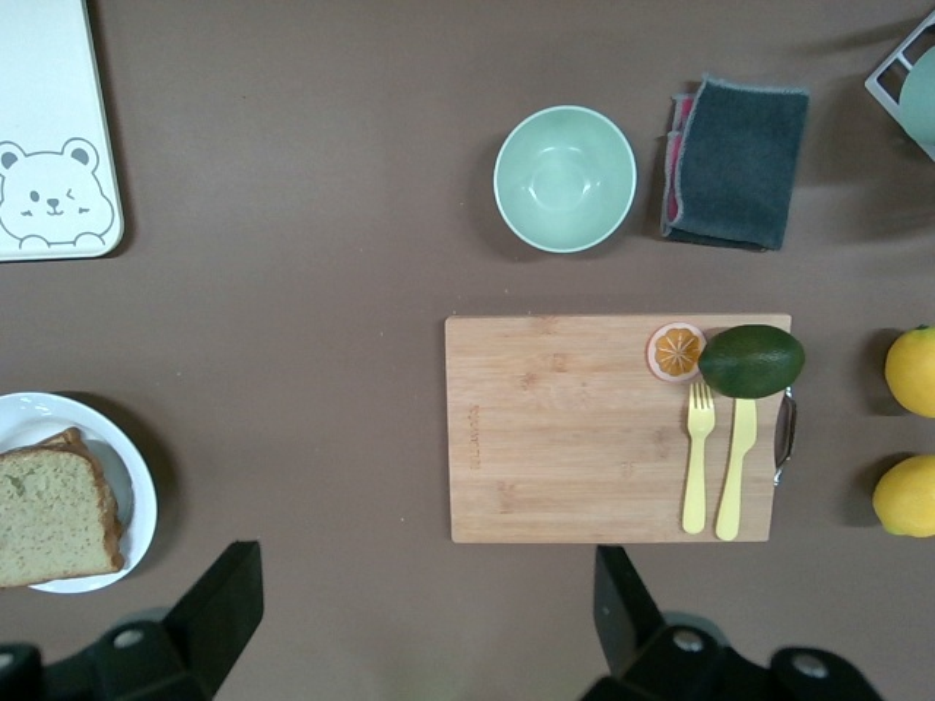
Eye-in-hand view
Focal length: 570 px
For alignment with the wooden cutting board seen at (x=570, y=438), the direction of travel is right.
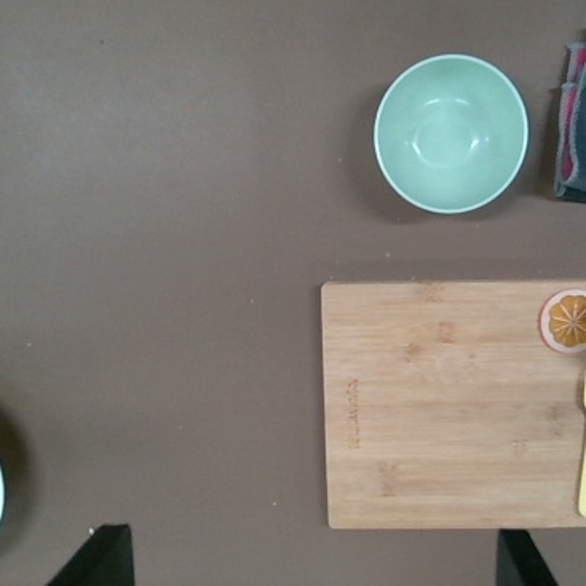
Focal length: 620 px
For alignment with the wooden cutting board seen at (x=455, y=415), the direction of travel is right.
